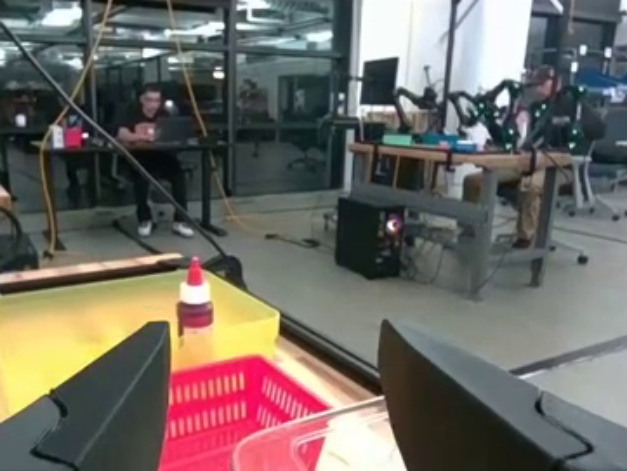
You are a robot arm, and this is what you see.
Identify the one closer to the camera: point 561,139 or point 376,376.
point 376,376

Please tell me whether point 138,454 or point 454,152 is farther from the camera.
point 454,152

Camera-wise, point 508,19 or point 419,120, which is closer?
point 419,120

From the camera, how far is point 495,28? [meters] Leave out the unit.
4.35

Kindly provide the distance between point 376,376 and point 138,454. [meters] Leave out the unit.
0.48

Taking depth into account, what's the distance between point 561,139 and point 419,120? [meters] Leave out the unit.
0.82

distance point 454,152 and point 495,28
[meters] Leave out the unit.
1.67

